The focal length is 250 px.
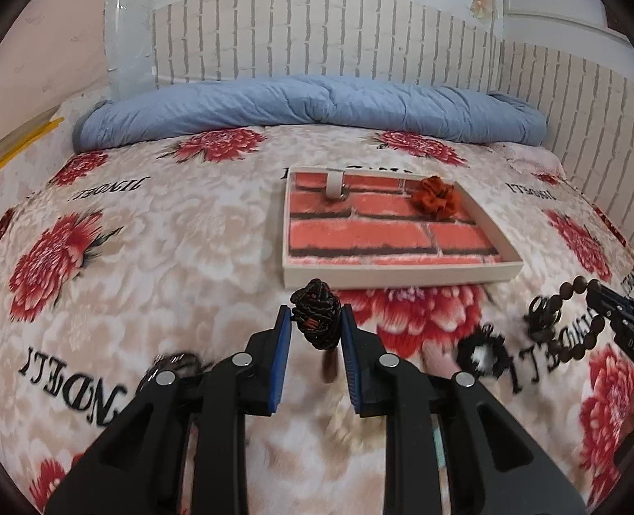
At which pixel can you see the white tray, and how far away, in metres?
(397, 277), 0.258 metres

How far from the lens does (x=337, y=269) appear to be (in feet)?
0.803

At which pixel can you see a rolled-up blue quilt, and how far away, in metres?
[307,105], 0.682 metres

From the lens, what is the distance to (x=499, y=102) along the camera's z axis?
70.6cm

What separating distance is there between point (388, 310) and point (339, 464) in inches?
6.39

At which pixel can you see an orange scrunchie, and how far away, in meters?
(434, 197), 0.379 meters

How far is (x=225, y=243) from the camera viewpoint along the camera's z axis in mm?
312

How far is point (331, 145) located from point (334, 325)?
57.0cm

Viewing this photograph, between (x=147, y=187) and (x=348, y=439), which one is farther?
(x=147, y=187)

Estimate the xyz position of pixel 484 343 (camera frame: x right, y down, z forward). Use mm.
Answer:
(179, 93, 217)

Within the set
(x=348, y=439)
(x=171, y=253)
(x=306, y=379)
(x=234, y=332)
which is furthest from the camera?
(x=171, y=253)

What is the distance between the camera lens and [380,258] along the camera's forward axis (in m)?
0.306

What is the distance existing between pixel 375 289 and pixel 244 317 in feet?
0.473

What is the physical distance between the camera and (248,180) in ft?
1.447

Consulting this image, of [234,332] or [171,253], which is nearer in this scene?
[234,332]

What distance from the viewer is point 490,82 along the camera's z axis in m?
0.939

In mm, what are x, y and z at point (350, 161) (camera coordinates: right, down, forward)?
(72, -208, 517)

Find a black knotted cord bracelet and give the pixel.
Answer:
(317, 320)

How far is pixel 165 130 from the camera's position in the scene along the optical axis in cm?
64.0

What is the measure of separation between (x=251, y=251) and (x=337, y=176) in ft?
0.522

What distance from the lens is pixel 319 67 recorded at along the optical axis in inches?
36.42
